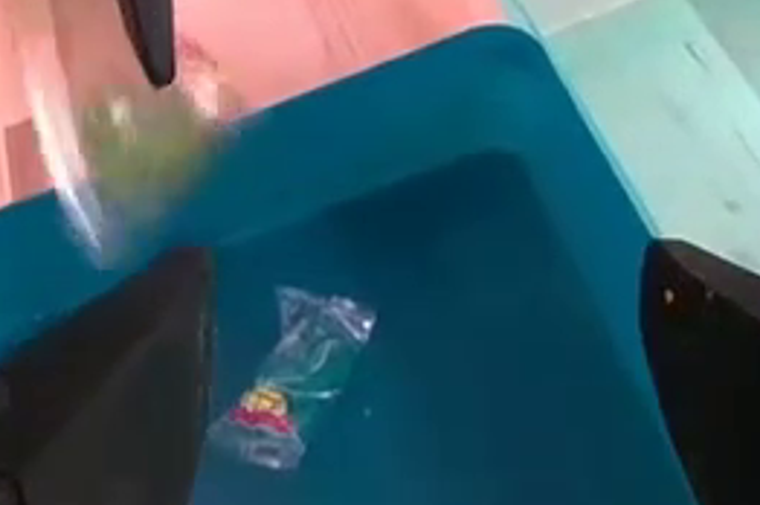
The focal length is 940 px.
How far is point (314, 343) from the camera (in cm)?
35.6
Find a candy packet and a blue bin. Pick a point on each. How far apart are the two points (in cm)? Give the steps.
Candy packet: pixel (259, 433), depth ~ 34.0 cm
Blue bin: pixel (413, 193), depth ~ 38.5 cm
Difference across the image ~ 10.2 cm
Depth difference = 38.5 - 34.0 = 4.5 cm
Total distance = sqrt(difference across the image**2 + depth difference**2) = sqrt(10.2**2 + 4.5**2) = 11.1 cm
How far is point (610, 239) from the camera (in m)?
0.32
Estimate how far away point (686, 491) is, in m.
0.31
